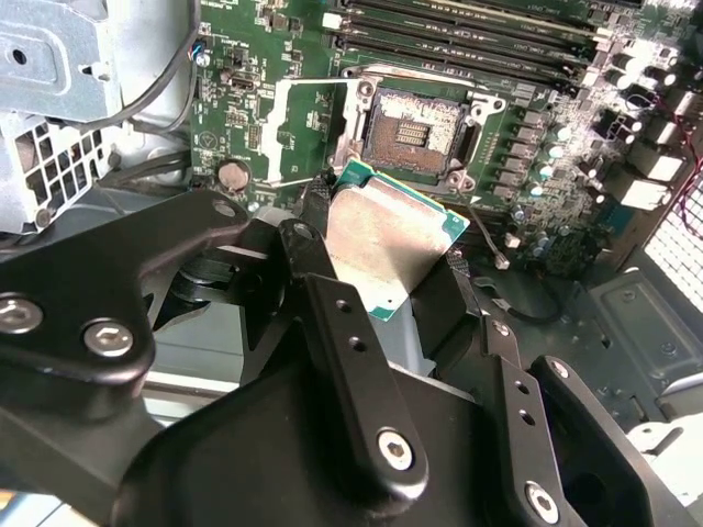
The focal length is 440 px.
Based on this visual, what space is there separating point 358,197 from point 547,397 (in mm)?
77

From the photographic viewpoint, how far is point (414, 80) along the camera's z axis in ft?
0.855

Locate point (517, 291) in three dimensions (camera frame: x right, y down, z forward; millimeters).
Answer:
(125, 22, 322)

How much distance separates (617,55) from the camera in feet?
0.824

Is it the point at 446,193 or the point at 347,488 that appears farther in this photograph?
the point at 446,193

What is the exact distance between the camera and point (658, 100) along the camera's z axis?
0.251 m

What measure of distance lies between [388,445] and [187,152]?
0.291 m

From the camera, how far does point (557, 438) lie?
0.336ft

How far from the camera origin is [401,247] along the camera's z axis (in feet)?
0.471

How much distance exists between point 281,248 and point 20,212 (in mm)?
204

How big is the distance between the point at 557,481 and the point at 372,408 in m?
0.034

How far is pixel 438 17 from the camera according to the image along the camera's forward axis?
0.787 ft

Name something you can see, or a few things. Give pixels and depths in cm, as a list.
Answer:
- cpu cover [292, 132]: 28.4 cm

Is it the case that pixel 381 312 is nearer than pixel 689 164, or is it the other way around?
pixel 381 312

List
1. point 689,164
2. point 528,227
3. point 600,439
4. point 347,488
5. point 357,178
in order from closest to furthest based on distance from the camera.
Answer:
1. point 347,488
2. point 600,439
3. point 357,178
4. point 689,164
5. point 528,227

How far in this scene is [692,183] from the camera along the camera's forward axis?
255 millimetres

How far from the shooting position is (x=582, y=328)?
0.287m

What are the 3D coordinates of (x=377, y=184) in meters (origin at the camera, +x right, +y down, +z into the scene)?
(0.009, -0.024, 0.139)
